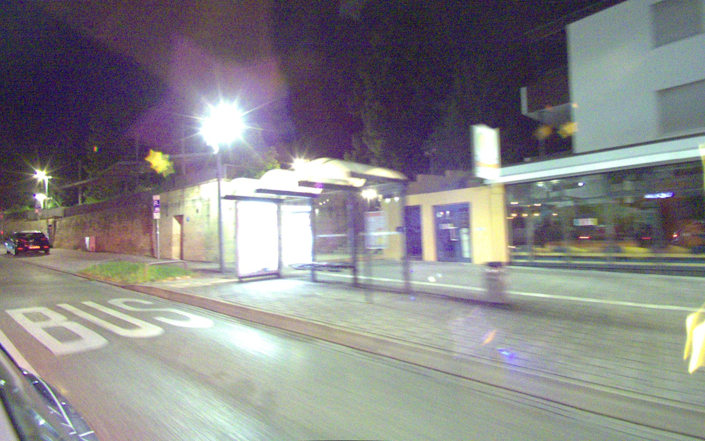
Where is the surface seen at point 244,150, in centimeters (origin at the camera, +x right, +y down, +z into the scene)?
(-765, -500, 2726)

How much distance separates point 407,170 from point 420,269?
622 inches

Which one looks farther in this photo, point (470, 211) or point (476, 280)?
point (470, 211)

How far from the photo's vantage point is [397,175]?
8041 millimetres

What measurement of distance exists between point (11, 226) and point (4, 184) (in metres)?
25.1

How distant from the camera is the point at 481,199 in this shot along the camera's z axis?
12995 millimetres

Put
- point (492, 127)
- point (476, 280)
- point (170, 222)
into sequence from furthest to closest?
1. point (170, 222)
2. point (476, 280)
3. point (492, 127)

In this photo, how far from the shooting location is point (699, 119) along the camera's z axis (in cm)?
1167

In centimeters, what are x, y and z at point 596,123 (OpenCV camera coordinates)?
(934, -349, 1375)

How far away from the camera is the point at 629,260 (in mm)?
10263

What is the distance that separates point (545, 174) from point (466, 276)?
4041 millimetres

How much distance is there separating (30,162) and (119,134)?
85.5ft

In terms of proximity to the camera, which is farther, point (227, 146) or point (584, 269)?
point (227, 146)

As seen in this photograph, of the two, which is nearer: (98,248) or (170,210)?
(170,210)

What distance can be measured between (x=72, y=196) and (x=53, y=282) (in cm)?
5008

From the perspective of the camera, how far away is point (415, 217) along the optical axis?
17286 mm

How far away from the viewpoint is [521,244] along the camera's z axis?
40.8ft

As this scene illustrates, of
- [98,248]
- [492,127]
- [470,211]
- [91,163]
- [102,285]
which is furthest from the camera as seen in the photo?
[91,163]

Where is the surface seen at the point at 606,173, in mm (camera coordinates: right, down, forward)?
(7440, -1276, 10488)

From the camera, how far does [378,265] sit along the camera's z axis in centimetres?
1388

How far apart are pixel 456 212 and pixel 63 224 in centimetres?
3101

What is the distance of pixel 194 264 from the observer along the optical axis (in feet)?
52.8

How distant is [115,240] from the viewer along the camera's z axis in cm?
2292
